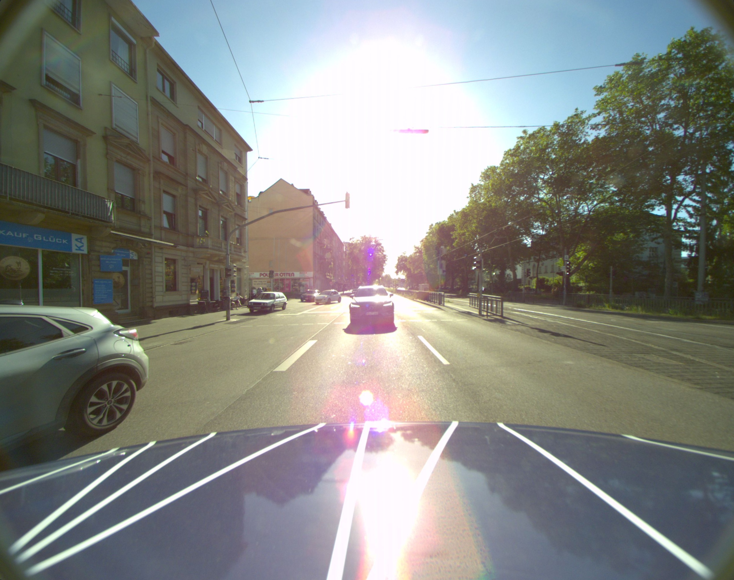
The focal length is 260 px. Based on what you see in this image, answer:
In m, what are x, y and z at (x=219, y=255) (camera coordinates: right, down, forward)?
(-9.91, -2.48, 17.20)

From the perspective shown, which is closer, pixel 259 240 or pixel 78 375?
pixel 78 375

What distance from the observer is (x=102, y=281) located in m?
10.7

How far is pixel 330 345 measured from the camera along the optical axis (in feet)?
25.5

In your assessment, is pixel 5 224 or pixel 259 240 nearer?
pixel 5 224

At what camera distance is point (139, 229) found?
12329 mm

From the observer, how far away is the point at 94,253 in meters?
10.4

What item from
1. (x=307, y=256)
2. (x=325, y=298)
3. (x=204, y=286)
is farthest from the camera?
(x=307, y=256)

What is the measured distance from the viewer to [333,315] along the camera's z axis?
53.5 feet

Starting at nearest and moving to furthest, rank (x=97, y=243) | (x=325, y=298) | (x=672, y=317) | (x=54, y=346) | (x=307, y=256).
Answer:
(x=54, y=346) → (x=97, y=243) → (x=672, y=317) → (x=325, y=298) → (x=307, y=256)

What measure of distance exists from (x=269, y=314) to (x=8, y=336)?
15783 mm

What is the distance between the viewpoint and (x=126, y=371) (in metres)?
3.19

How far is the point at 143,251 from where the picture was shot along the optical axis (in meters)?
12.6

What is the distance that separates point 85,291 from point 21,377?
11.3 meters

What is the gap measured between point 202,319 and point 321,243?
4204 centimetres

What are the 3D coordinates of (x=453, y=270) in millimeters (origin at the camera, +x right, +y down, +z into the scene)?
(22857, -6119, 69170)

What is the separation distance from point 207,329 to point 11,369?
1004 centimetres

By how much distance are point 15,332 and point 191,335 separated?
28.3 ft

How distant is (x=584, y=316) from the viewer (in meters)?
13.4

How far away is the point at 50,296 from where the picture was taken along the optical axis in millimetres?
9252

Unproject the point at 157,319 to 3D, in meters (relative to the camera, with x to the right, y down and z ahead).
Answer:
(-10.90, 1.37, 13.32)

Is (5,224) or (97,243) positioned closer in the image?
(5,224)

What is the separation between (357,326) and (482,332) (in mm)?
5088
